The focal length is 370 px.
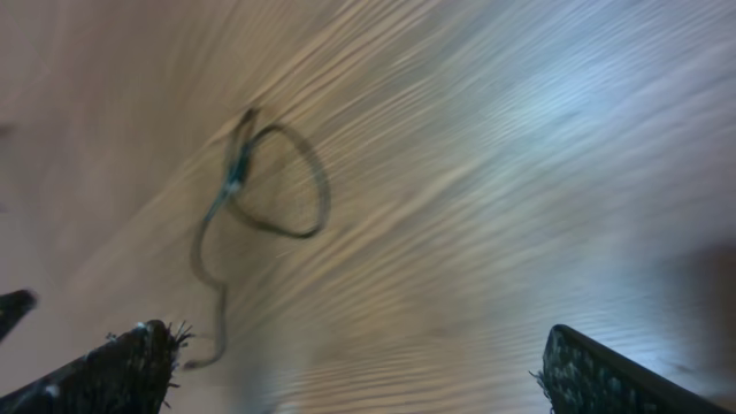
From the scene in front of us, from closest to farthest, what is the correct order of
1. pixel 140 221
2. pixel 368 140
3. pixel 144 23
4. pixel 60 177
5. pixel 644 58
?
pixel 644 58, pixel 368 140, pixel 144 23, pixel 140 221, pixel 60 177

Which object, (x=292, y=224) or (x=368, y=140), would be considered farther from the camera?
(x=292, y=224)

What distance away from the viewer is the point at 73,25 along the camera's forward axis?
1.893 ft

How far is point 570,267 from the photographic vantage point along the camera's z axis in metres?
0.243

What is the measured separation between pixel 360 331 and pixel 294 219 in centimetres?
12.7

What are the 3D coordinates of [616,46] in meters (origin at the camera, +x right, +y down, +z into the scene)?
(0.143, -0.090, 0.209)

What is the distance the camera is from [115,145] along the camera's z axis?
566 mm

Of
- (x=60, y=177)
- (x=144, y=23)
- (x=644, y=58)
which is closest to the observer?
(x=644, y=58)

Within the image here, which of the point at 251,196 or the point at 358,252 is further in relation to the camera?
the point at 251,196

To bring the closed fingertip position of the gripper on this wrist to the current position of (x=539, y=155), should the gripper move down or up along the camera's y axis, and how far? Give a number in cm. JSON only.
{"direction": "up", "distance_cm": 6.7}

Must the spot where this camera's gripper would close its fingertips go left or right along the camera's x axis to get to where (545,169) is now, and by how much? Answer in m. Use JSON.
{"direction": "right", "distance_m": 0.117}

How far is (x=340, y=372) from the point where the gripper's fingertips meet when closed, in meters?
0.315

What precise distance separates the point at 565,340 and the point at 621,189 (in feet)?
0.579

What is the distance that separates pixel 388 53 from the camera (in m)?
0.288

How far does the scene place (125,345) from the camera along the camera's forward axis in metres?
0.078

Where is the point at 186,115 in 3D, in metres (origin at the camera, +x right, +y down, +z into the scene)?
(-0.214, -0.108, 0.447)

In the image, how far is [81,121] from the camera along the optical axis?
62.1cm

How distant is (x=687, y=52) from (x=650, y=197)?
78 mm

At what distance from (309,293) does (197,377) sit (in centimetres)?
30.3

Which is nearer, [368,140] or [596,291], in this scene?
[596,291]

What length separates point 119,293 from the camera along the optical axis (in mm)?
657

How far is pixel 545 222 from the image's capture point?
0.810ft

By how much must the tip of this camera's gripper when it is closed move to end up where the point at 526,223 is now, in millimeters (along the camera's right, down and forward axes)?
(110, -22, 159)

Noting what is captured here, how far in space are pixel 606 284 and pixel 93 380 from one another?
26.2 centimetres

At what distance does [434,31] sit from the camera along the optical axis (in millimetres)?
265

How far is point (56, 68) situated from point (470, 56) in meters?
0.728

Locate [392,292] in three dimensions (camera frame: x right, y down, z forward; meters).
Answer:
(0.024, 0.076, 0.326)
